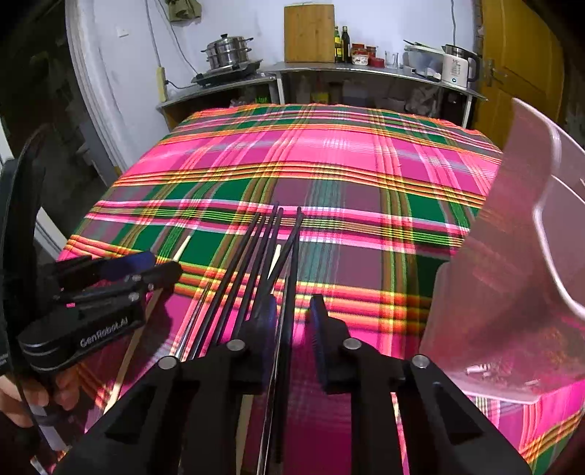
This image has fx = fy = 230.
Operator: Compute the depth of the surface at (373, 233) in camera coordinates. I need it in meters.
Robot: 0.177 m.
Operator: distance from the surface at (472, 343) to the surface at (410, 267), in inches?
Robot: 3.6 in.
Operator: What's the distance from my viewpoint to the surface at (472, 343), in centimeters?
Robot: 6.7 cm.
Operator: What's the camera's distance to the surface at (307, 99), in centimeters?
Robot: 117.8 cm.
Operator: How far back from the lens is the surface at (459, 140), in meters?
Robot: 0.293 m.
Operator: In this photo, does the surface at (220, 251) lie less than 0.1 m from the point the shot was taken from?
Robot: No.
